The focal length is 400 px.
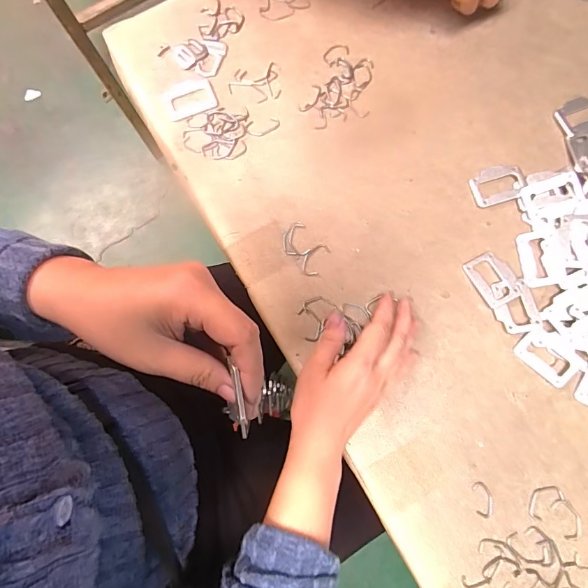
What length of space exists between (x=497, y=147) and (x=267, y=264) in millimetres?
267

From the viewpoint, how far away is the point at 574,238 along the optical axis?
1.242ft

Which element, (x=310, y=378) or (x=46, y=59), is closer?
(x=310, y=378)

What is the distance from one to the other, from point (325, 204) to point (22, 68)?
4.952 feet

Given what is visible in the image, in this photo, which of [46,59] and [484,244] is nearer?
[484,244]

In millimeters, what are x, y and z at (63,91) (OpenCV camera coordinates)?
(-749, -656, 1295)

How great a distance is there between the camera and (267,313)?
0.385m

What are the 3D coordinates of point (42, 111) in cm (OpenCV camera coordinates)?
(-81.9, -59.4, 129.8)

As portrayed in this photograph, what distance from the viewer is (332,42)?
0.433 m

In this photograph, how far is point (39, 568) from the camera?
0.145m

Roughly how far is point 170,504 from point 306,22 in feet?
1.604

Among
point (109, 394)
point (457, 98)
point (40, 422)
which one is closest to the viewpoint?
point (40, 422)

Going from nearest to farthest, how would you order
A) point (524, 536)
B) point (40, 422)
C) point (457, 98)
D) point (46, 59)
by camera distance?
point (40, 422), point (524, 536), point (457, 98), point (46, 59)

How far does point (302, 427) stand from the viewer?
309mm

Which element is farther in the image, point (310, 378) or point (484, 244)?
point (484, 244)

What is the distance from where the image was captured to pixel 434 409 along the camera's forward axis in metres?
0.368

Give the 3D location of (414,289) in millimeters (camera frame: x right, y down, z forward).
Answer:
(117, -4, 387)

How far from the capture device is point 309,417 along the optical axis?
31.1 cm

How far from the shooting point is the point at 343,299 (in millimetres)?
386

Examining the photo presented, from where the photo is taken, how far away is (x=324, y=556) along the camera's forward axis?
270 millimetres

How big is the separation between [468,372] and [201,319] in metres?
0.276

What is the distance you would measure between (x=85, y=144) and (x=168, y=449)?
4.196 ft

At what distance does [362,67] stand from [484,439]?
393 millimetres
